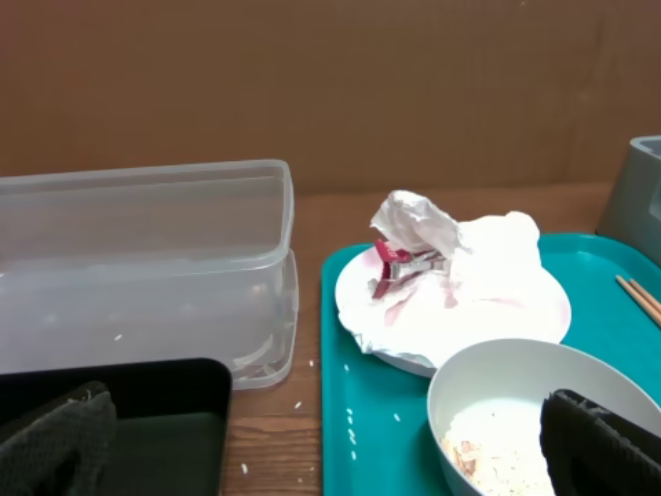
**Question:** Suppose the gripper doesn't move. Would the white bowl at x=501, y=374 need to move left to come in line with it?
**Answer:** Yes.

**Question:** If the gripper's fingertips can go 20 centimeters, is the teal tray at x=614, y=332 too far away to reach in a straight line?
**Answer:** Yes.

